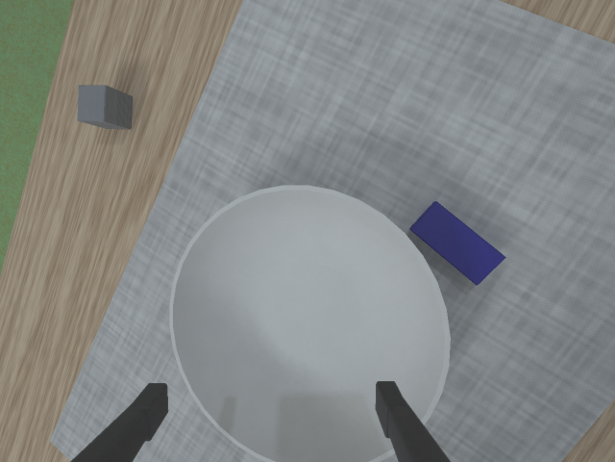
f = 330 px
<question>camera to pixel [292, 288] distance pls
In cm, please.</question>
<answer>Pixel [292, 288] appears at a camera distance of 25.4 cm.</answer>
<question>how much farther is pixel [115, 163] compared to the block at [456, 243]
In cm, please.</question>
<answer>The depth of pixel [115, 163] exceeds that of the block at [456, 243] by 9.3 cm.</answer>
<question>Tell me whether the cube at [105, 107] is closer to the camera than pixel [497, 39]. Write 1 for yes and 0 for no.</question>
<answer>0</answer>
<question>Of pixel [180, 155] and pixel [277, 426], which has the smaller depth?</question>
<answer>Of pixel [180, 155] and pixel [277, 426], the camera is closer to pixel [277, 426].</answer>
<question>I want to know how far the bowl at [307, 324] is from the camera. In cm, please.</question>
<answer>The bowl at [307, 324] has a depth from the camera of 25.2 cm.</answer>
<question>How far away does pixel [550, 430] sit from the point where this was shot, in cm?</question>
<answer>The depth of pixel [550, 430] is 21.5 cm.</answer>
